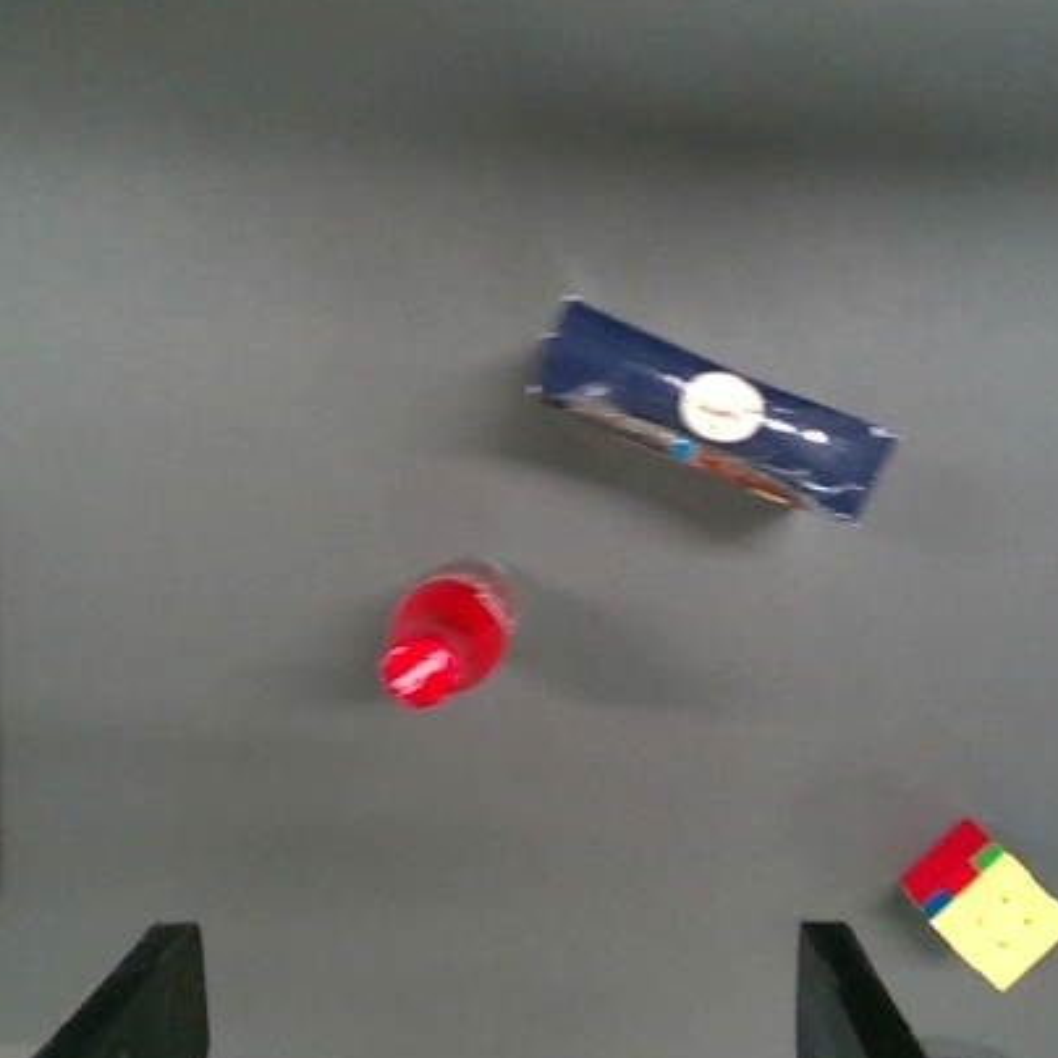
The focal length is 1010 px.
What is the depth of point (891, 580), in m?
0.563
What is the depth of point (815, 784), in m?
0.579
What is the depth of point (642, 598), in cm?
56.5
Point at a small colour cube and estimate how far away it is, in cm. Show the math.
Pixel: (975, 894)
Edge pixels: (949, 940), (1023, 866)
Apparent size = sqrt((1023 - 949)**2 + (940 - 866)**2) = 105 px
Real size ~ 5.5 cm
Distance = focal length * real size / apparent size = 1010 * 5.5 / 105 = 52.9 cm
